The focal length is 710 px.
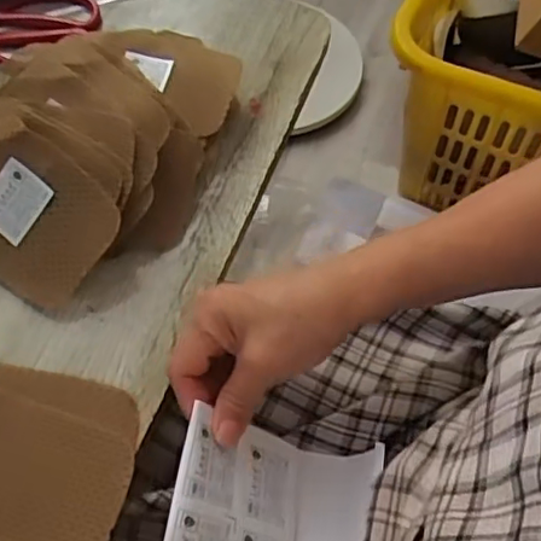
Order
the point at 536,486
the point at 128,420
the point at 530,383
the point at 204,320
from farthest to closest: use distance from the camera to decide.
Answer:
1. the point at 128,420
2. the point at 204,320
3. the point at 530,383
4. the point at 536,486

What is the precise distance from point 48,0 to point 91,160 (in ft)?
0.806

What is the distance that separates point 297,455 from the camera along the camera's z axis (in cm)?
44.8

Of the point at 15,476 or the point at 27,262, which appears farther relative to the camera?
the point at 27,262

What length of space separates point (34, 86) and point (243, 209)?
17.5cm

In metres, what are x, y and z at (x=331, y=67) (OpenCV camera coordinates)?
(0.117, -0.392, 1.326)

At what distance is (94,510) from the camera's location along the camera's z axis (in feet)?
1.345

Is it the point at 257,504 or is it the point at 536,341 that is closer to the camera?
the point at 536,341

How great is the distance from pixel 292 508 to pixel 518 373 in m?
0.191

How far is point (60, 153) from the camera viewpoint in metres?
0.464

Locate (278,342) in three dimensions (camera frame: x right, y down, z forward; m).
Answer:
(0.004, 0.038, 0.388)

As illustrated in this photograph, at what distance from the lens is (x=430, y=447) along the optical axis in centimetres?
38.9

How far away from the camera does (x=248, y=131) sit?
22.01 inches

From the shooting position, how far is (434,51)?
3.200 ft

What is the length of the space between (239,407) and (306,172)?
0.803 m

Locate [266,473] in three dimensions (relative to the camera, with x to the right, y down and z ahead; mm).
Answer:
(-3, 116, 423)

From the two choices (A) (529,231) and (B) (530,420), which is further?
(A) (529,231)

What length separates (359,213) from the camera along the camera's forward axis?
44.85 inches

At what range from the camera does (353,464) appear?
1.459 ft

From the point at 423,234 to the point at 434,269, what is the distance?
0.020 metres

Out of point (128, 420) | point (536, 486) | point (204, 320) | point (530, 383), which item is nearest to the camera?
point (536, 486)

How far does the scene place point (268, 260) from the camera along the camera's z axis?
1.091 meters

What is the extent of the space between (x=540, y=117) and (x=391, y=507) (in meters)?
0.565
